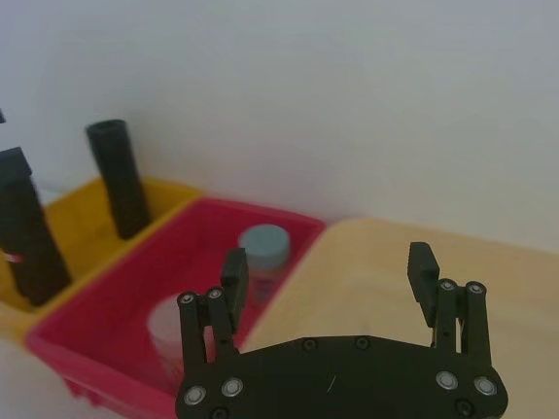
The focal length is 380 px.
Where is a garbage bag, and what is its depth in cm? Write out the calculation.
Pixel: (118, 179)
Endpoints: (103, 183), (138, 173)
Apparent span = √((138 − 103)² + (183 − 173)²) = 36 px
Actual span ≈ 4.5 cm
Distance from the camera = focal length × actual span / apparent span = 380 × 4.5 / 36 = 47.5 cm
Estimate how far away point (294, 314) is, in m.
0.359
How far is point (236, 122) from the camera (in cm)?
45.1
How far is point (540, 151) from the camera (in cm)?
32.2
